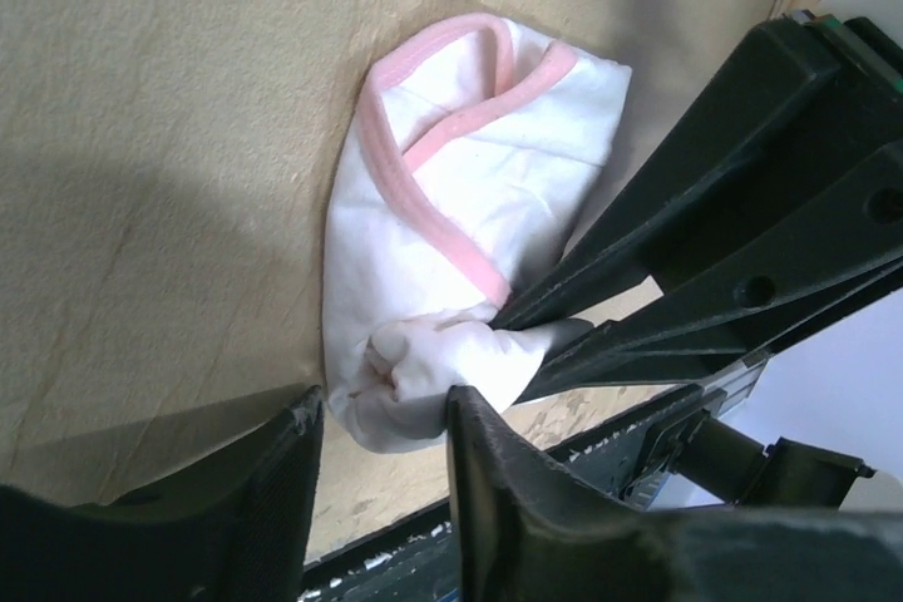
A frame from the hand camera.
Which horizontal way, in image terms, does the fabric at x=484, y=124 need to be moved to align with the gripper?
left
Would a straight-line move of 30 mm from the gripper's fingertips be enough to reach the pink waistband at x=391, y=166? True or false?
false
